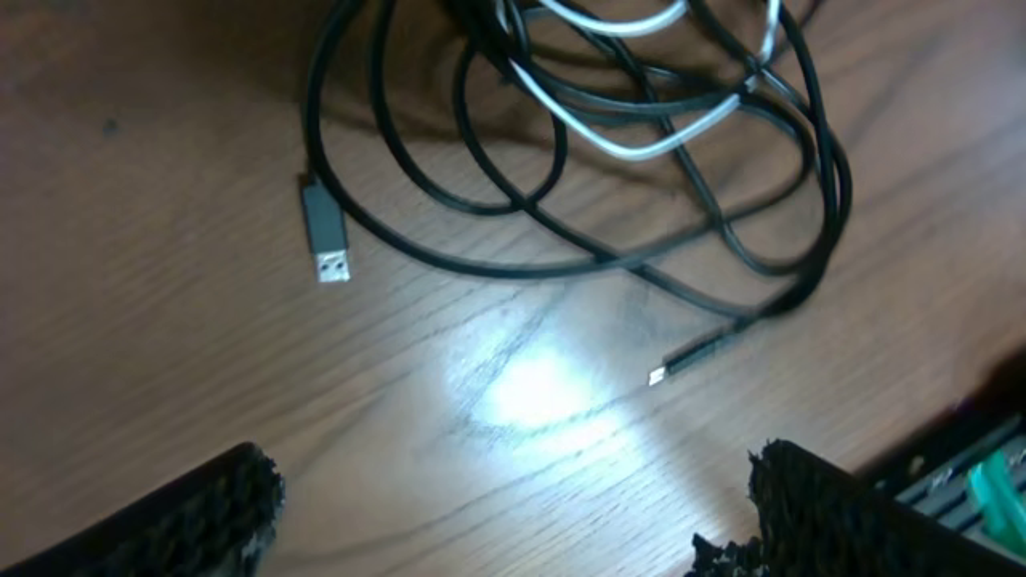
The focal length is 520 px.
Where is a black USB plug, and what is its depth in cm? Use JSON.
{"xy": [323, 210], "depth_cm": 20.5}
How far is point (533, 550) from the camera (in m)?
0.270
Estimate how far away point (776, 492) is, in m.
0.087
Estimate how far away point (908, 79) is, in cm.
24.2
